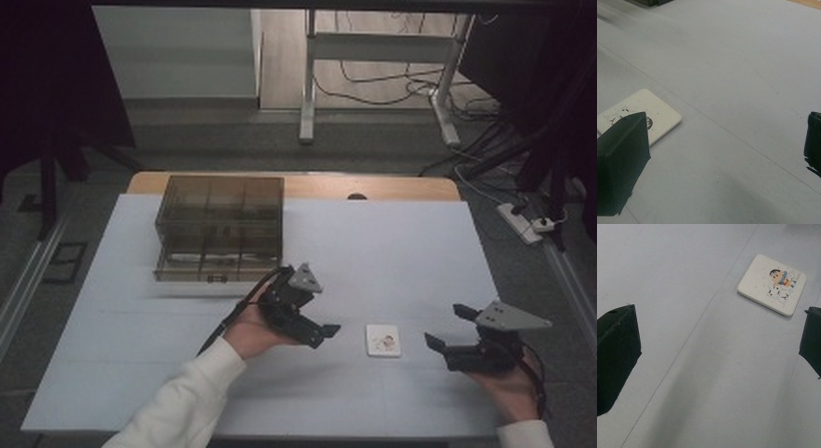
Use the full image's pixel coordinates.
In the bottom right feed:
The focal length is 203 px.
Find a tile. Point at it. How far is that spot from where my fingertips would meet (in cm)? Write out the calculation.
Where the fingertips would meet: at (716, 327), depth ≈ 10.8 cm
Tile: at (772, 284), depth ≈ 20.3 cm
Forward = object depth - fingertip depth = 20.3 - 10.8 = 9.5 cm
Right of the fingertips ≈ 6.1 cm
Down from the fingertips ≈ -4.8 cm
Straight-line distance = √(forward² + right² + down²) = √(9.5² + 6.1² + (-4.8)²) = 12.3 cm
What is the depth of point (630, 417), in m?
0.14
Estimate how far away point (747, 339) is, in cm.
17.9
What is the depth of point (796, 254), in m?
0.23
